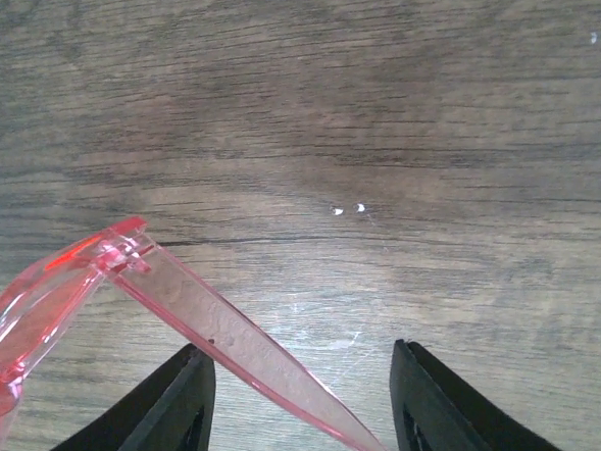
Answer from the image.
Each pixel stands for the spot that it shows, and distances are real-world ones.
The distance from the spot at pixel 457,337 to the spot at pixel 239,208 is 9.1 cm.
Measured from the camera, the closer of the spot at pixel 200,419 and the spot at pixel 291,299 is the spot at pixel 200,419.
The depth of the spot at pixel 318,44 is 12.7 cm.
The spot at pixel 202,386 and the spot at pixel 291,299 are 7.2 cm apart.
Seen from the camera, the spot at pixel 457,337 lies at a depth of 14.1 cm.
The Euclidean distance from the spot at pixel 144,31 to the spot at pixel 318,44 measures 6.3 cm.
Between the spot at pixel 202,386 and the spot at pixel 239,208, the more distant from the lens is the spot at pixel 239,208.
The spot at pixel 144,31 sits 13.8 cm from the camera.
